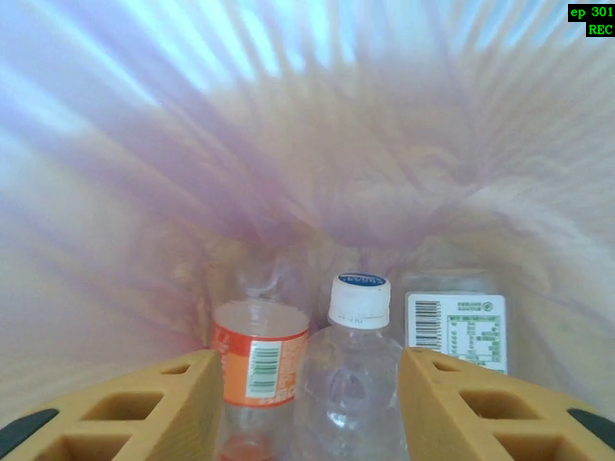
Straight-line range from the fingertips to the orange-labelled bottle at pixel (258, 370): 117mm.
